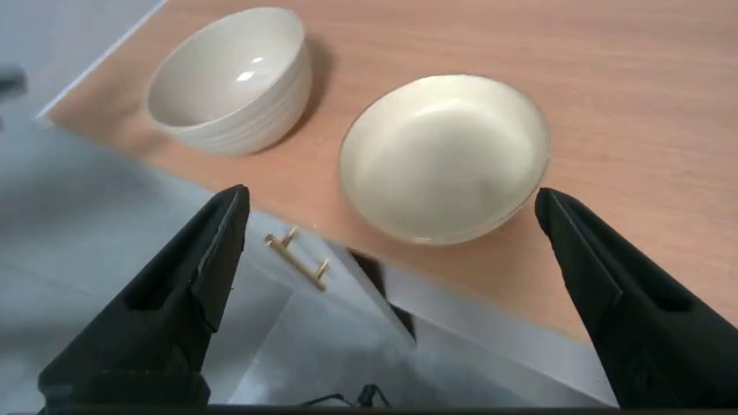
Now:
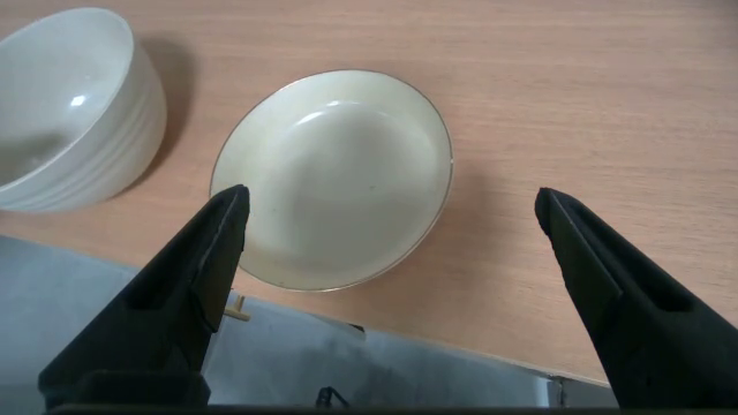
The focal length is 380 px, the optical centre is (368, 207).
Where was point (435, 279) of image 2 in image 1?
[516, 253]
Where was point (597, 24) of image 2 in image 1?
[714, 62]
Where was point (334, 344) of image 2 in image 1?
[386, 347]
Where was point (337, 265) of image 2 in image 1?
[432, 228]
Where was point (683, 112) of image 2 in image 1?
out of view
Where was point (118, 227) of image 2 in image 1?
[258, 174]
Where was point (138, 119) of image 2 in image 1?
[296, 90]
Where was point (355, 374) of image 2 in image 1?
[401, 381]
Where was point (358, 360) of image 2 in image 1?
[405, 368]
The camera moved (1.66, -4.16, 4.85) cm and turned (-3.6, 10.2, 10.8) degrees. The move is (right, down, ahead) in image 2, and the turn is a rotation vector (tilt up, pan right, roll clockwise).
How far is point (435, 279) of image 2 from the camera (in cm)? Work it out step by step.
In image 1: (516, 253)
Lens distortion: small
With the camera's turn undone = (516, 253) rotated by (3.6, -10.2, -10.8) degrees = (446, 206)
Shift in y = 206 − 279 = -73 px
Pixels from centre = 206 − 207 = -1 px
Depth = (focal length × move down − pixels from centre × move ahead) / shift = (380 × (-4.16) − (-1) × 4.85) / (-73) = (-1580.8 − (-4.85)) / (-73) = -1575.95 / (-73) = 21.6 cm
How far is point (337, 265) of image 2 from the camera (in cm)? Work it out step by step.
In image 1: (432, 228)
Lens distortion: small
With the camera's turn undone = (432, 228) rotated by (3.6, -10.2, -10.8) degrees = (365, 198)
Shift in y = 198 − 265 = -67 px
Pixels from centre = 198 − 207 = -9 px
Depth = (focal length × move down − pixels from centre × move ahead) / shift = (380 × (-4.16) − (-9) × 4.85) / (-67) = (-1580.8 − (-43.65)) / (-67) = -1537.15 / (-67) = 22.9 cm
